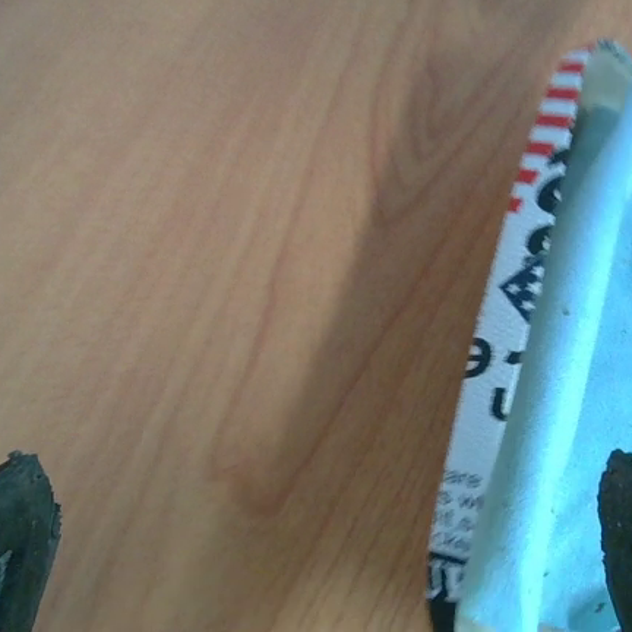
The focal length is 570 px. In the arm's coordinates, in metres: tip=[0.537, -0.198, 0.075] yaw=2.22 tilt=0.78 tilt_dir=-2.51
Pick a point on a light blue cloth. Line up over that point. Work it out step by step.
Light blue cloth: at (628, 413)
Spot straight below the gripper: (320, 490)
Offset right in the image: about 0.080 m
Offset up in the image: about 0.019 m
Image right, in the arm's axes = (cos(yaw), sin(yaw)) = (cos(2.22), sin(2.22)) = (-0.605, 0.797)
Image up, in the arm's axes = (-sin(yaw), cos(yaw)) = (-0.797, -0.605)
Move = offset right * image right + offset up * image up = 0.080 * (-0.605, 0.797) + 0.019 * (-0.797, -0.605) = (-0.064, 0.052) m
Target = tip + move = (0.537, -0.198) + (-0.064, 0.052) = (0.473, -0.146) m
Length of the move = sqrt((-0.064)^2 + 0.052^2) = 0.082 m
Lined up before moving (within 0.02 m)? 0.082 >= 0.02, so no
